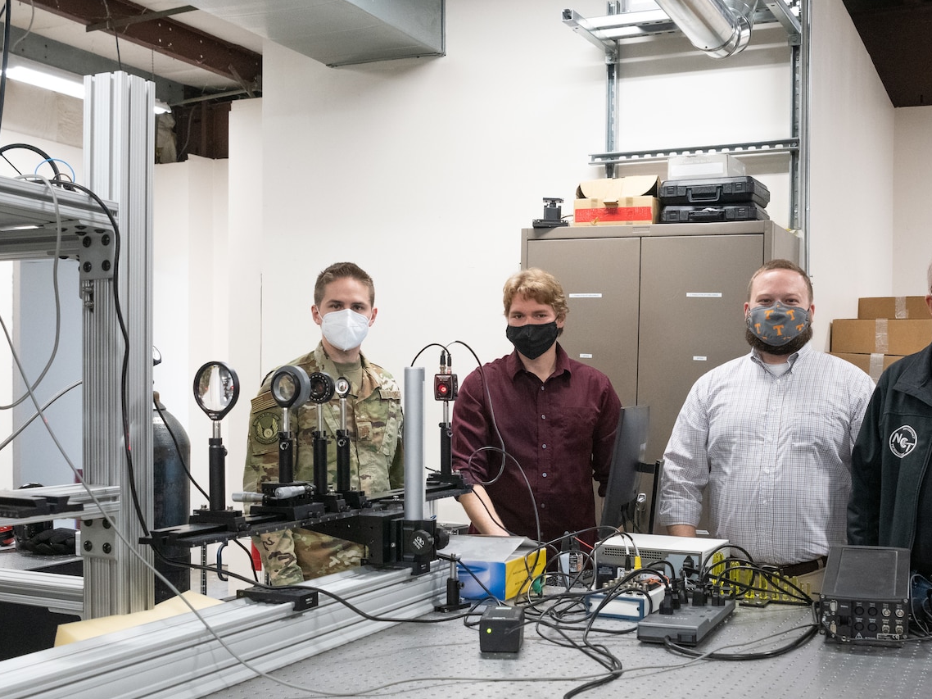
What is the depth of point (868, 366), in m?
4.33
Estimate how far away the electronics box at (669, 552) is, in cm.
205.7
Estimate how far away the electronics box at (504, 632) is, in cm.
163.3
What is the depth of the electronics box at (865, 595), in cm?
174.7
